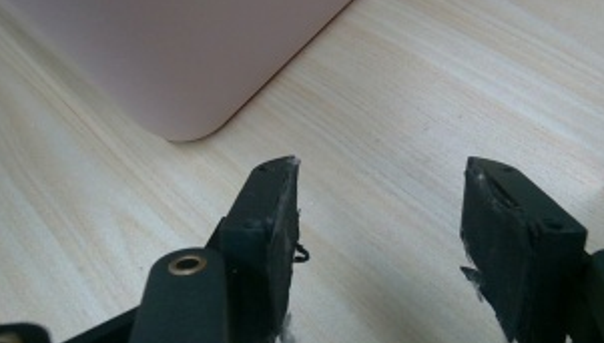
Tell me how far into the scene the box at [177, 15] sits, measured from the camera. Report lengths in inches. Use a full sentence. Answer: The box at [177, 15] appears at a camera distance of 5.2in.
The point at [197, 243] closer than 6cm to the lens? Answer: Nope
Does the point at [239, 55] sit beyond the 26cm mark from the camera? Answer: Nope
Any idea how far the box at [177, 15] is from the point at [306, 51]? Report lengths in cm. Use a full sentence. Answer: distance from the box at [177, 15] to the point at [306, 51] is roughly 6.6cm
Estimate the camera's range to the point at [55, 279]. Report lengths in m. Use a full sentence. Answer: Seen from the camera, the point at [55, 279] lies at a depth of 0.161m.
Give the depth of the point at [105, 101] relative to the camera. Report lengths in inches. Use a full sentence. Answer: The camera is separated from the point at [105, 101] by 7.7in.
